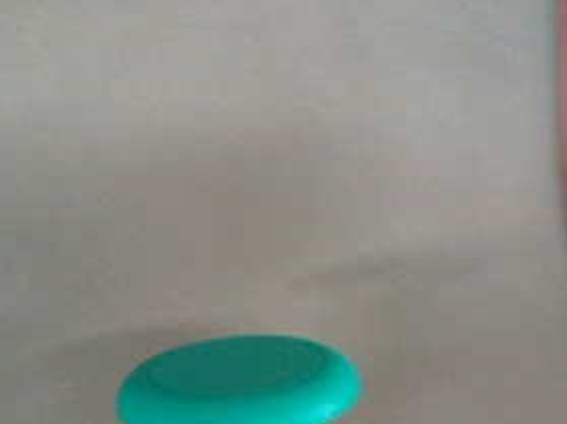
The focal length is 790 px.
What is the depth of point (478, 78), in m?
0.173
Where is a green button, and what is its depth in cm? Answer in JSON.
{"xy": [234, 398], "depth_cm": 12.6}
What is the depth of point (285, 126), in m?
0.173
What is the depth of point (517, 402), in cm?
19.8
